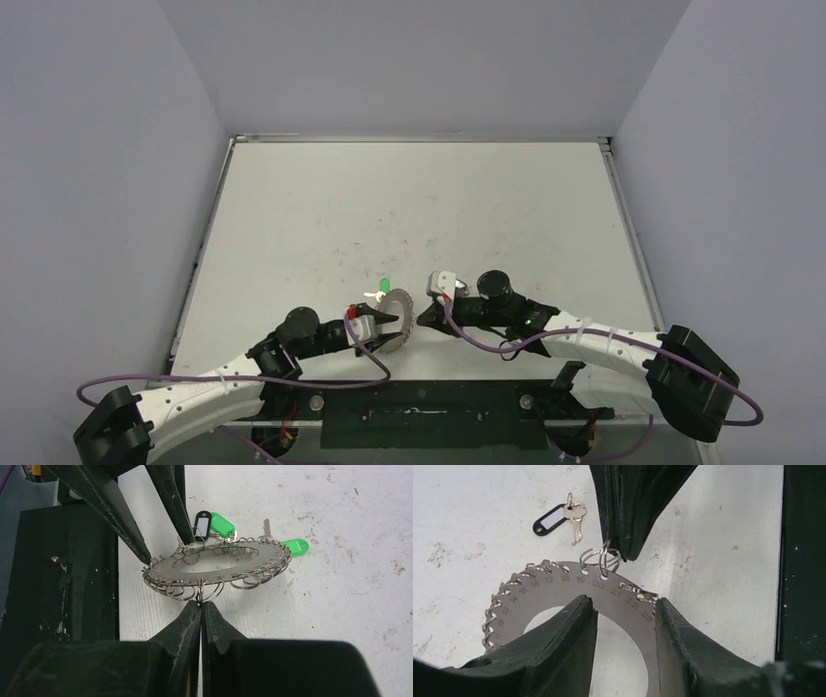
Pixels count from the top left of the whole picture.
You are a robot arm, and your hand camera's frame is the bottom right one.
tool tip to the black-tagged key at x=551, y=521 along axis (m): 0.177
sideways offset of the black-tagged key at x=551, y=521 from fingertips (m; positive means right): -0.086
